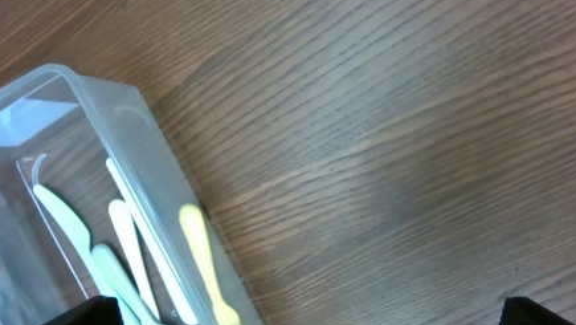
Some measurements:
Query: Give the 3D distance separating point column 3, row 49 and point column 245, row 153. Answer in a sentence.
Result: The distance of point column 3, row 49 from point column 245, row 153 is about 0.266 m.
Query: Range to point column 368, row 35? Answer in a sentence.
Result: In camera coordinates, point column 368, row 35 has a depth of 0.343 m.
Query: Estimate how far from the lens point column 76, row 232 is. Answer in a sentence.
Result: Along the camera's viewing axis, point column 76, row 232 is 0.427 m out.
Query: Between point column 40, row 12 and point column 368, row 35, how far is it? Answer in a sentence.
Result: The distance of point column 368, row 35 from point column 40, row 12 is about 0.309 m.
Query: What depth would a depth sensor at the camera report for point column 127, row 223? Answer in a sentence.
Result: The depth of point column 127, row 223 is 0.407 m.
